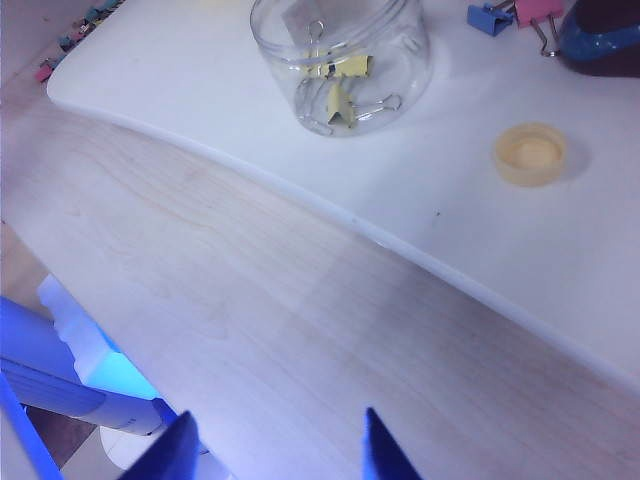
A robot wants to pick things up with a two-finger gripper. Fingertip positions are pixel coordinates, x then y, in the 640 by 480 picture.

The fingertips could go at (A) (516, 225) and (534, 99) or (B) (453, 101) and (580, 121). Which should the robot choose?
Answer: A

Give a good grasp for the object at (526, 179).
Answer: [[471, 161], [590, 154]]

